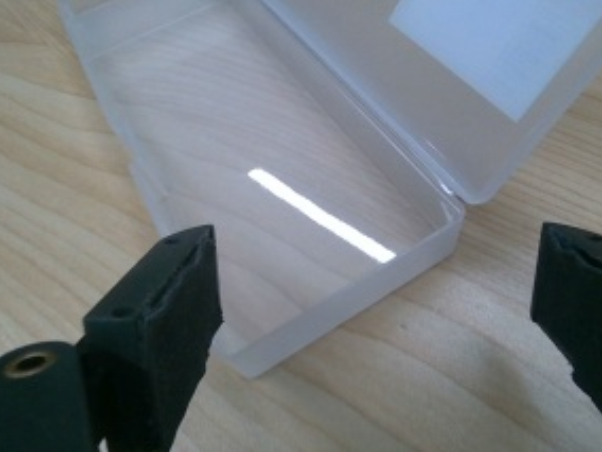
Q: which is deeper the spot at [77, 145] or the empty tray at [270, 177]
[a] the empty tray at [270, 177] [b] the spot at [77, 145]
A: [b]
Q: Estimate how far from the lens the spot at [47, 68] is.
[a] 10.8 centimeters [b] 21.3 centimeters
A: [b]
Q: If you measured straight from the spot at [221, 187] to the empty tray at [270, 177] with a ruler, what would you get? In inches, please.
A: 0.7 inches.
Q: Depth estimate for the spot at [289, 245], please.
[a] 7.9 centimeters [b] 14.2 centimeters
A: [b]
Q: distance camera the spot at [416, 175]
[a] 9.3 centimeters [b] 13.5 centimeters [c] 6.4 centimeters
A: [b]
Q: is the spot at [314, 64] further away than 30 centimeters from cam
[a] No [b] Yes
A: [a]
